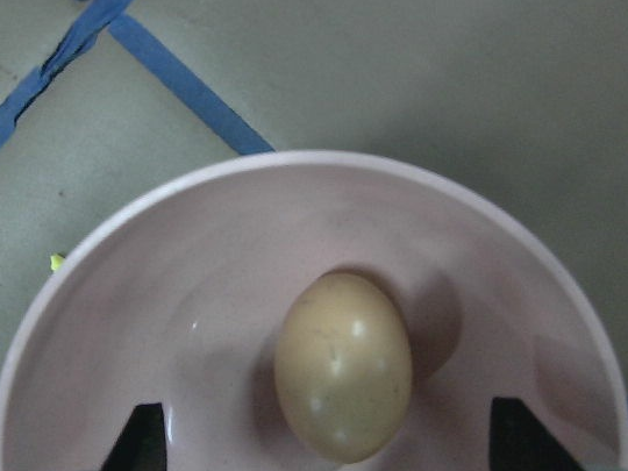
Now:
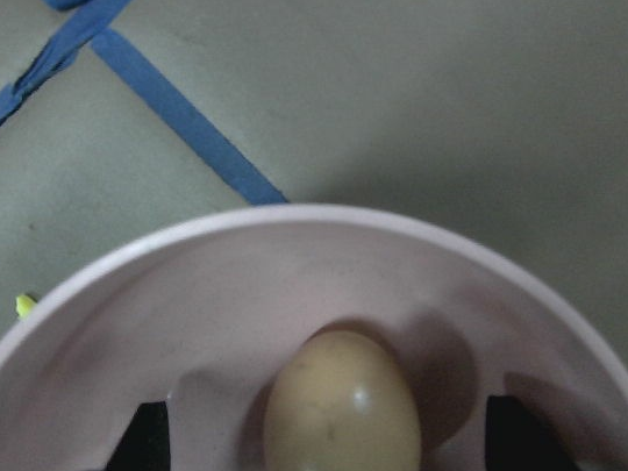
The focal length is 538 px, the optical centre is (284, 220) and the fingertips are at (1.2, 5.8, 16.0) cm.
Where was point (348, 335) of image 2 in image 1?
[348, 276]
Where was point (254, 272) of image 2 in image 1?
[261, 224]
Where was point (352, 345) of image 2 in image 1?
[352, 283]
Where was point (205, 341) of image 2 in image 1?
[219, 288]
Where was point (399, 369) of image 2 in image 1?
[394, 307]
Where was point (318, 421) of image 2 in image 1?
[321, 345]
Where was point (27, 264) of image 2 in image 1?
[58, 227]
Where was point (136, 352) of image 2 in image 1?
[159, 299]
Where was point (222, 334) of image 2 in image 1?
[234, 282]
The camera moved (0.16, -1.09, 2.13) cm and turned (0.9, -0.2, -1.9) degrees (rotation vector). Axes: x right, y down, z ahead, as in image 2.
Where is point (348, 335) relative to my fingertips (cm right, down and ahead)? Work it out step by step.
In image 1: (348, 276)
Lens distortion: small
With the camera's turn undone = (348, 276) rotated by (-0.9, 0.2, 1.9) degrees = (348, 287)
Shift in y = 287 - 335 = -48 px
Pixels from centre = 287 - 220 = 67 px
Depth = (focal length * move down - pixels from centre * move ahead) / shift = (538 * (-1.09) - 67 * 2.13) / (-48) = (-586.42 - 142.71) / (-48) = -729.13 / (-48) = 15.2 cm
Right of the camera = (x - centre x) * depth / focal length = (348 - 284) * 15.2 / 538 = 1.8 cm
Down from the camera = (y - centre y) * depth / focal length = (335 - 220) * 15.2 / 538 = 3.2 cm
Offset = (right, down, depth) - fingertips = (1.8, 3.2, 15.2) - (1.2, 5.8, 16.0) = (0.6, -2.6, -0.8) cm
If I closed now, would that point be between the fingertips? no
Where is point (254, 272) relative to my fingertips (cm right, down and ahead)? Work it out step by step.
In image 1: (261, 224)
Lens distortion: small
With the camera's turn undone = (261, 224) rotated by (-0.9, 0.2, 1.9) degrees = (263, 232)
Shift in y = 232 - 272 = -40 px
Pixels from centre = 232 - 220 = 12 px
Depth = (focal length * move down - pixels from centre * move ahead) / shift = (538 * (-1.09) - 12 * 2.13) / (-40) = (-586.42 - 25.56) / (-40) = -611.98 / (-40) = 15.3 cm
Right of the camera = (x - centre x) * depth / focal length = (254 - 284) * 15.3 / 538 = -0.9 cm
Down from the camera = (y - centre y) * depth / focal length = (272 - 220) * 15.3 / 538 = 1.5 cm
Offset = (right, down, depth) - fingertips = (-0.9, 1.5, 15.3) - (1.2, 5.8, 16.0) = (-2.1, -4.3, -0.7) cm
If I closed now, would that point be between the fingertips? no
